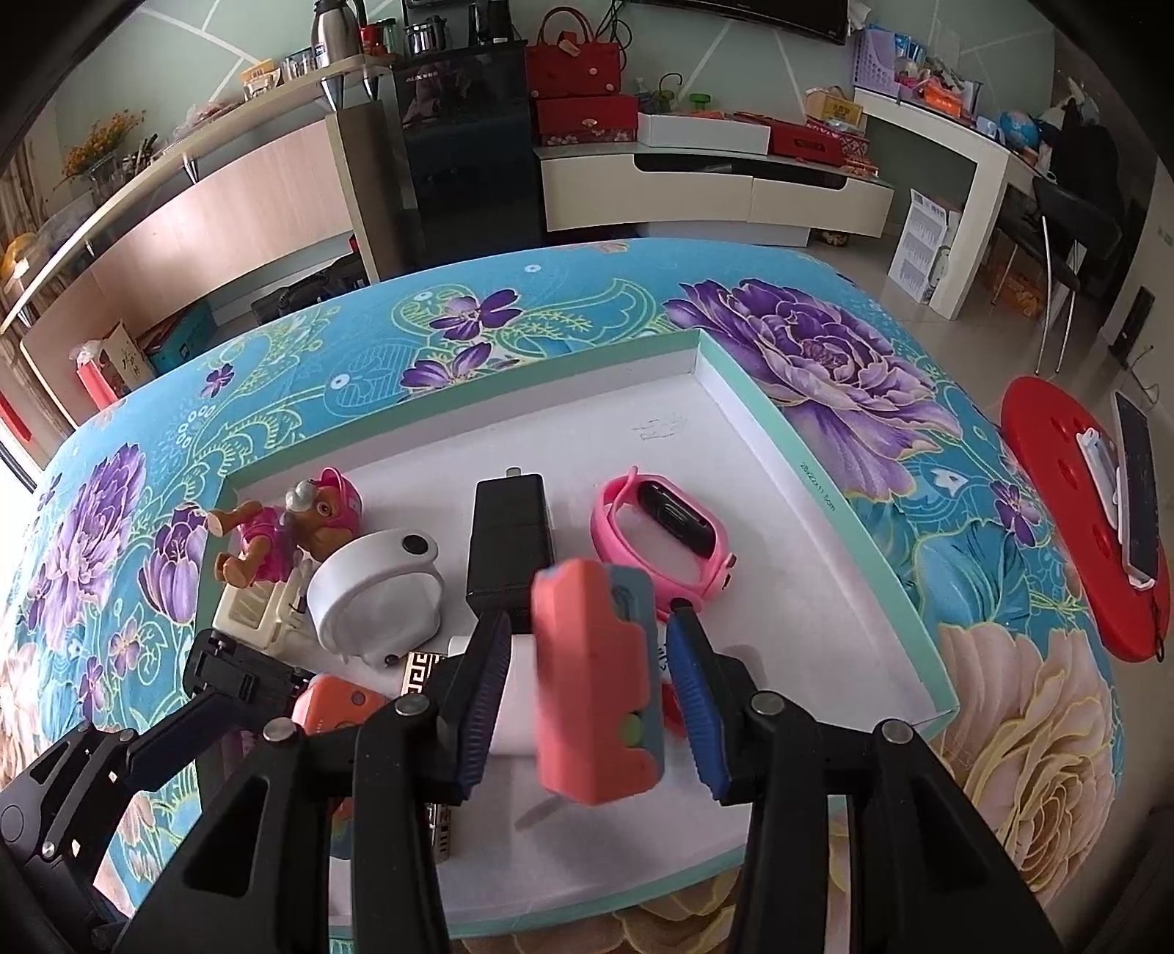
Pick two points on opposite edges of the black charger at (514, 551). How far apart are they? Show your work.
Real span ≈ 3.0 cm
Edges: (470, 546), (554, 556)
Apparent span = √((554 - 470)² + (556 - 546)²) = 85 px
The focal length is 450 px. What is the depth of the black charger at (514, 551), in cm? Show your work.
Depth = focal length · real span / apparent span = 450 · 3.0 / 85 = 15.9 cm
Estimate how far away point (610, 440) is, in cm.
22.8
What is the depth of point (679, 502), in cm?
18.3
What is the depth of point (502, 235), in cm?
107.2
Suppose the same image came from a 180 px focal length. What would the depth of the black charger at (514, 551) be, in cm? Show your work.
Depth = focal length · real span / apparent span = 180 · 3.0 / 85 = 6.4 cm
